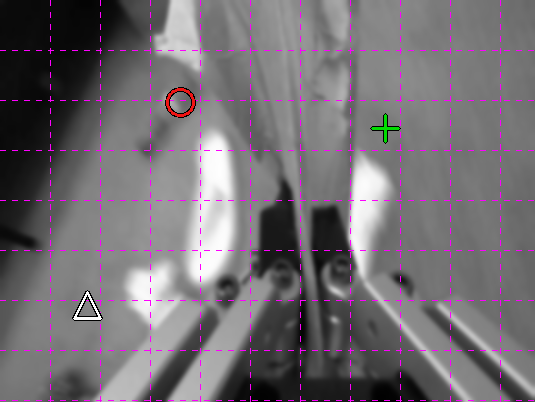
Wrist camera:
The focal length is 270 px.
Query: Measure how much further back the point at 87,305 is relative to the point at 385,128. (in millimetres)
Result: 126
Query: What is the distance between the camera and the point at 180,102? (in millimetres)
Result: 712
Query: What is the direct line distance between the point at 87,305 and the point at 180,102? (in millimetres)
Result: 420
